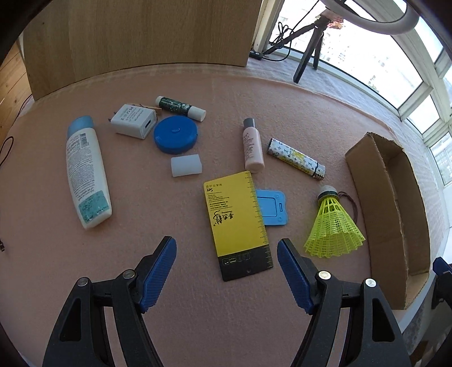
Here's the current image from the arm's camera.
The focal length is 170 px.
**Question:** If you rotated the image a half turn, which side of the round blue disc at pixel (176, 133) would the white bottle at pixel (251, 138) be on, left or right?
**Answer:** left

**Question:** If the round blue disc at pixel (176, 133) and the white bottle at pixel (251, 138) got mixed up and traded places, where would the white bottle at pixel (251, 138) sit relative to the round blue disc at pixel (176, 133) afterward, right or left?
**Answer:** left

